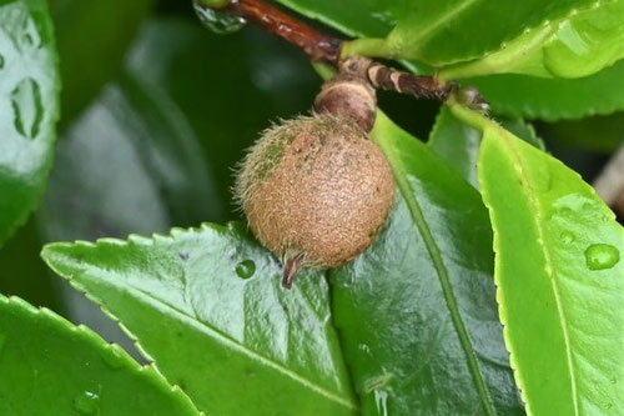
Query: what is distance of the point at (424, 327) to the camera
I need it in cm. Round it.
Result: 20 cm
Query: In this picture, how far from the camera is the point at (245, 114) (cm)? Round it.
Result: 28 cm
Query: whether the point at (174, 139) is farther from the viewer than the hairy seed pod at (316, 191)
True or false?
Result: true
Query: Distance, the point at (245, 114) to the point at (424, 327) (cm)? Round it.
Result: 9 cm
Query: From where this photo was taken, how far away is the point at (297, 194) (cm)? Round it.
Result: 19 cm
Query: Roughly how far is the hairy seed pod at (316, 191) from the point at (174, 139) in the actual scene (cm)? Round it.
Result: 10 cm
